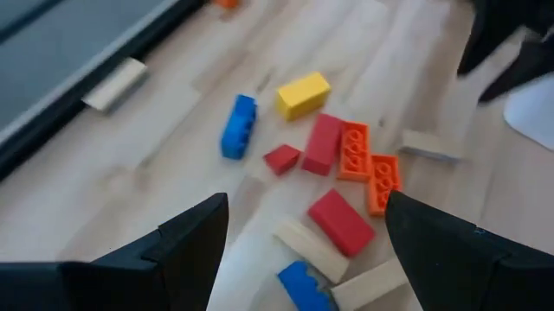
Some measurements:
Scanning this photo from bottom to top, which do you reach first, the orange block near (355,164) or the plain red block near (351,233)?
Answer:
the plain red block
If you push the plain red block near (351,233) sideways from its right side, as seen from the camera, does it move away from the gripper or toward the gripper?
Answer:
toward the gripper
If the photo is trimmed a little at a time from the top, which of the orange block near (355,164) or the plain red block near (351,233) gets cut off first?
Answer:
the orange block
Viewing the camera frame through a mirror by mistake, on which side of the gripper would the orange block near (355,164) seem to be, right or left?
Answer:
left
